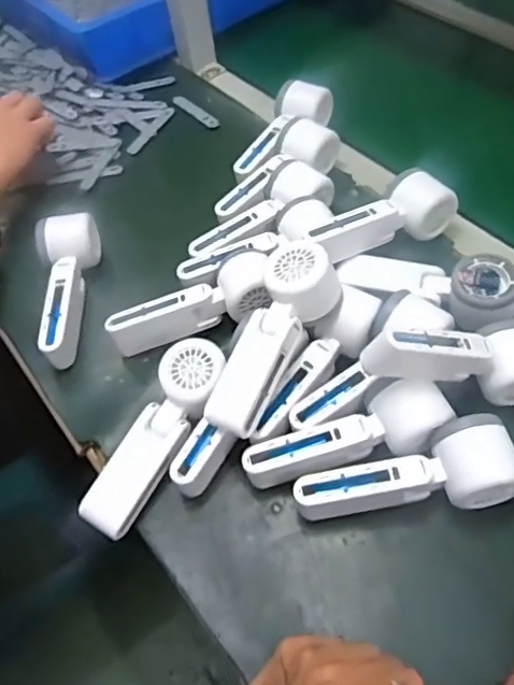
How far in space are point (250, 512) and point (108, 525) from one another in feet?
0.360

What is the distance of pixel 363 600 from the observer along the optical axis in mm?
466

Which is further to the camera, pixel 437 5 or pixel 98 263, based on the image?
pixel 437 5

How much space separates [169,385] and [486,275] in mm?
291

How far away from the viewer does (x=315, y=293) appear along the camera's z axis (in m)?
0.500

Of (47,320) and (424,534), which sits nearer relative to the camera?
(424,534)

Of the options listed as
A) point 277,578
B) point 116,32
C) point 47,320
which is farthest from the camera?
point 116,32

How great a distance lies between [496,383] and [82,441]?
0.350 meters

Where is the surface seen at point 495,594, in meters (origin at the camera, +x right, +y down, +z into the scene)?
(0.172, 0.179, 0.464)

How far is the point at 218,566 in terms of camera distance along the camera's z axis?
1.562 ft

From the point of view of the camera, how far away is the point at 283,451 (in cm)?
48.6

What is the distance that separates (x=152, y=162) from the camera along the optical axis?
0.747 meters

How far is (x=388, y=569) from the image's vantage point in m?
0.475

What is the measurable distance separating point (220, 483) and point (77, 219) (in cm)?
30.4

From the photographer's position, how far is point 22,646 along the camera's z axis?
105.5 centimetres

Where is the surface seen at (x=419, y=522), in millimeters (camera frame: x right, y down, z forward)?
(124, 135, 484)

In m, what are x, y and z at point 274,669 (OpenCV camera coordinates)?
(0.011, 0.207, 0.415)

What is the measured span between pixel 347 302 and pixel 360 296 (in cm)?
1.4

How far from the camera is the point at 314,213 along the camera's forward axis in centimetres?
60.3

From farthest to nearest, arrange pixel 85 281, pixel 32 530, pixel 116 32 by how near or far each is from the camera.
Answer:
pixel 32 530 → pixel 116 32 → pixel 85 281

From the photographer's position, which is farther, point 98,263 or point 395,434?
point 98,263

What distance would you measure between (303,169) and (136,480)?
1.161 feet

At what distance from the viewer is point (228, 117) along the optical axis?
0.773 meters
